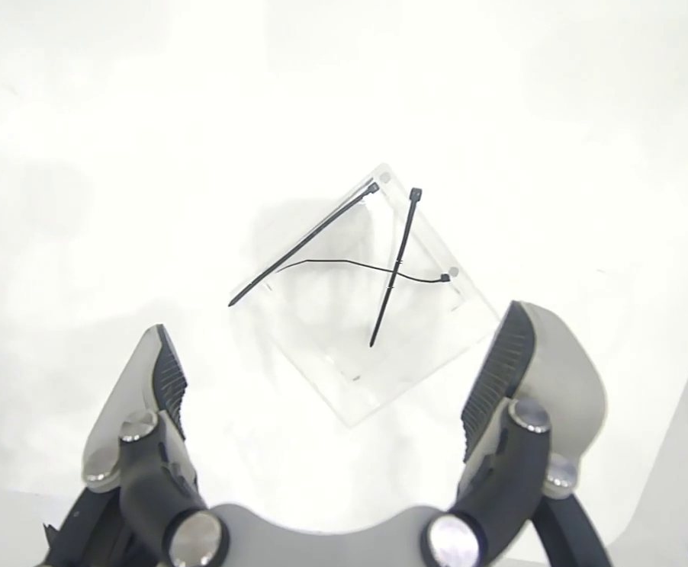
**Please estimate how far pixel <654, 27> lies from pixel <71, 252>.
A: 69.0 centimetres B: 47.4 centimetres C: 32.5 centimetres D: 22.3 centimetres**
C

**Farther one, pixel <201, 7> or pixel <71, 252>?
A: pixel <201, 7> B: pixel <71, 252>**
B

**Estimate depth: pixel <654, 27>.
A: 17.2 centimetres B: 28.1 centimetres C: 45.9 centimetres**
A

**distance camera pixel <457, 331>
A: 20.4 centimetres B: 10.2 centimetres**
A

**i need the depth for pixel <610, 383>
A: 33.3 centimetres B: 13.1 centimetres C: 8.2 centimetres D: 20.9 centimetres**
D

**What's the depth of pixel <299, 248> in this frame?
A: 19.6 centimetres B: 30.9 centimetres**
A

